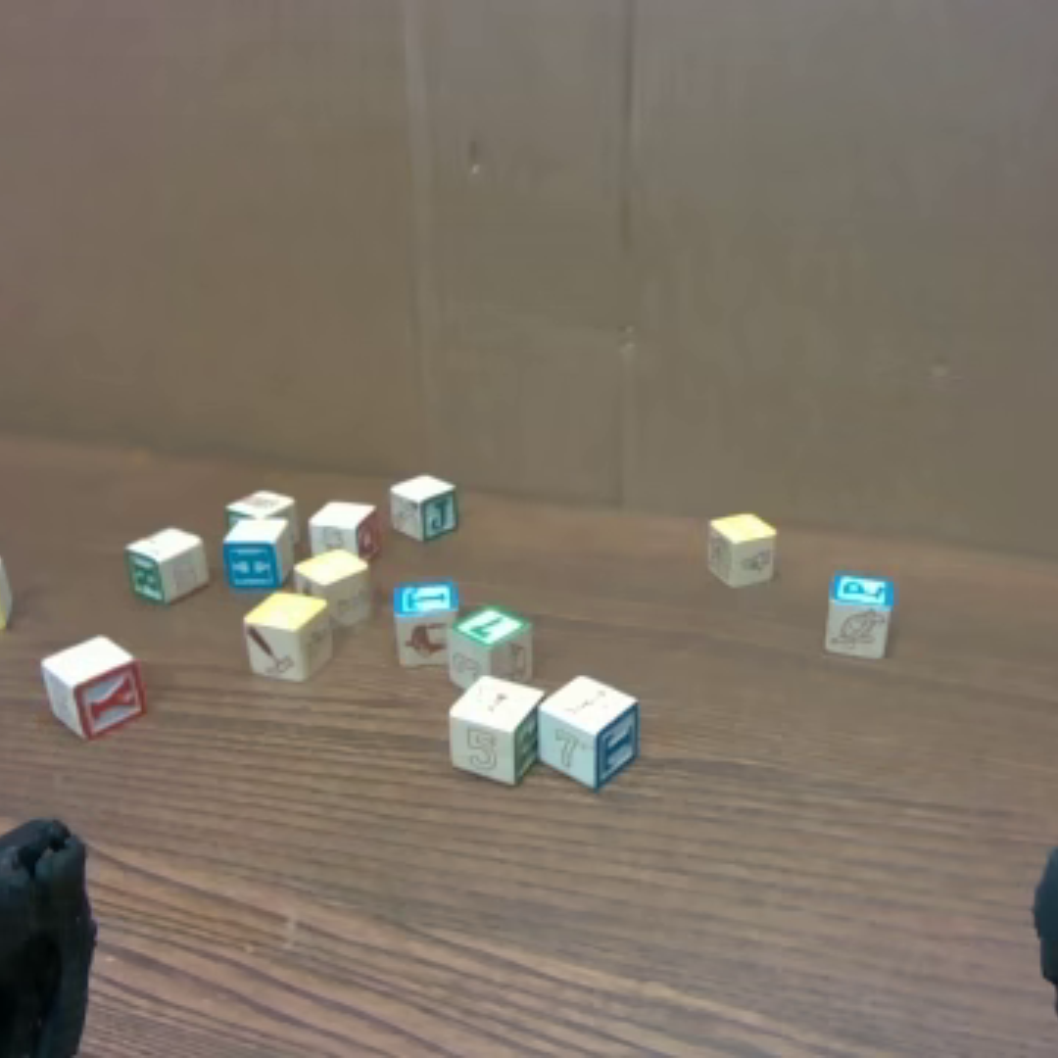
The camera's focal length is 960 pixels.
If the photo is flipped horizontally, on which side of the butterfly cube at pixel <95, 674> would the white printed cube at pixel <492, 715> appear: left or right?
left
Suppose the white printed cube at pixel <492, 715> and the butterfly cube at pixel <95, 674> swapped spots. In the image, which side of the butterfly cube at pixel <95, 674> would the white printed cube at pixel <492, 715> then be on: left or right?
left
